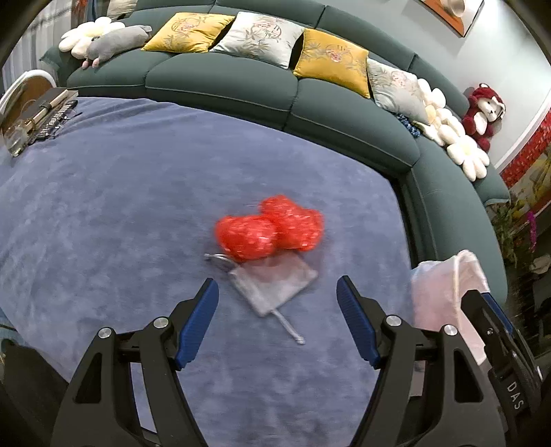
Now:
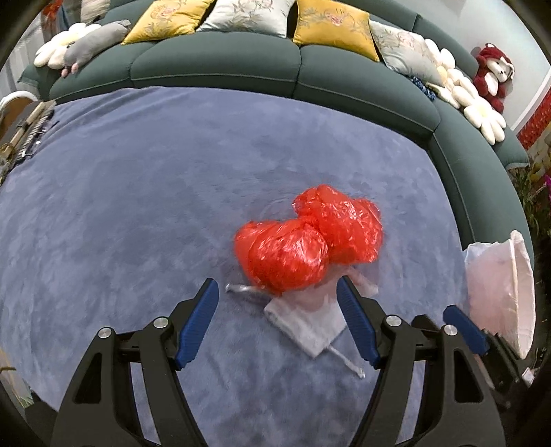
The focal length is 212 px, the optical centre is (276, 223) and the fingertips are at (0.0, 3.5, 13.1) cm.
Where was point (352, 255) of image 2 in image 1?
[294, 243]
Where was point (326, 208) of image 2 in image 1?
[278, 208]
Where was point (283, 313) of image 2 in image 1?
[242, 278]
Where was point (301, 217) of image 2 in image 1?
[262, 214]
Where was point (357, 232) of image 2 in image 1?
[299, 228]
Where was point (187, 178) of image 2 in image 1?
[187, 180]
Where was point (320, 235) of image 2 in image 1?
[272, 226]
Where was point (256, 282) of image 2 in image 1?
[226, 252]
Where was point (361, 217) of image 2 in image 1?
[304, 218]
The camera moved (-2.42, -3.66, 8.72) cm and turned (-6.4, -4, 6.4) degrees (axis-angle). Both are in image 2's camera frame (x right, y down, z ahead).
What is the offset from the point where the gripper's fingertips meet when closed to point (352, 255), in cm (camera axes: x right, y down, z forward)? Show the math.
In image 1: (294, 243)
Lens distortion: too large to triangulate
Estimated depth ≈ 17.2 cm
Right of the camera ≈ 6.6 cm
Down from the camera ≈ 2.8 cm
Offset = (right, down, depth) - fingertips = (6.6, 2.8, 17.2) - (0.0, 3.5, 13.1) = (6.6, -0.7, 4.1) cm
Between the fingers? no
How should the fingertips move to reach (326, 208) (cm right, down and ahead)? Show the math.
In image 1: (278, 208)
Lens distortion: small
With the camera's turn undone = (278, 208) rotated by (6.4, 4, -6.4) degrees = (290, 183)
Parallax in x = 290 - 326 = -36 px
Pixels from centre = 290 - 276 = 14 px
Depth = (focal length · move right - pixels from centre · move ahead) / parallax = (212 · (-2.42) - 14 · 8.72) / (-36) = (-513.04 - 122.08) / (-36) = -635.12 / (-36) = 17.6 cm
Right of the camera = (x - centre x) · depth / focal length = (326 - 276) · 17.6 / 212 = 4.2 cm
Down from the camera = (y - centre y) · depth / focal length = (208 - 223) · 17.6 / 212 = -1.2 cm
Offset = (right, down, depth) - fingertips = (4.2, -1.2, 17.6) - (0.0, 3.5, 13.1) = (4.2, -4.7, 4.5) cm
Between the fingers? no
